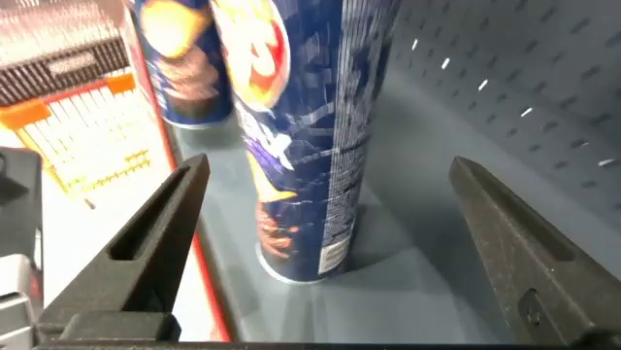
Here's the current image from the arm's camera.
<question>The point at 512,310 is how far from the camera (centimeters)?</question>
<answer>8.7 cm.</answer>
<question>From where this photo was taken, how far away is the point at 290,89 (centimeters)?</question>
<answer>Looks like 11.2 cm.</answer>
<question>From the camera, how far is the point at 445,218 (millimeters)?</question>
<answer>Depth: 270 mm.</answer>
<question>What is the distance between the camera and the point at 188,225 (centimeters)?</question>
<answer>The point at 188,225 sits about 10.3 cm away.</answer>
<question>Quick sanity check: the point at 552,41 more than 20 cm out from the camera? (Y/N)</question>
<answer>Y</answer>
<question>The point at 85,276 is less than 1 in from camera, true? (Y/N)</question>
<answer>N</answer>
